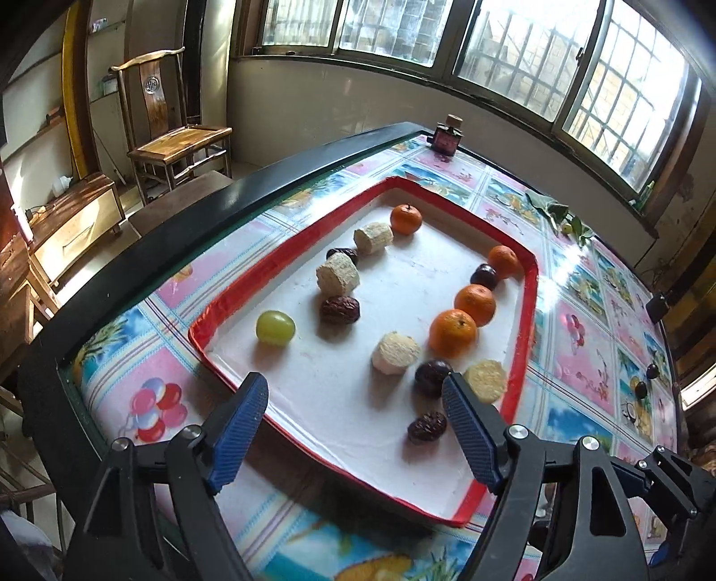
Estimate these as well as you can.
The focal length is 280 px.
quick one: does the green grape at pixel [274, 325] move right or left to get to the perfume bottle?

right

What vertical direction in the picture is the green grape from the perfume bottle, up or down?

down

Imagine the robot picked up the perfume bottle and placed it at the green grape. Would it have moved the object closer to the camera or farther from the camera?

closer

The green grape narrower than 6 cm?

yep

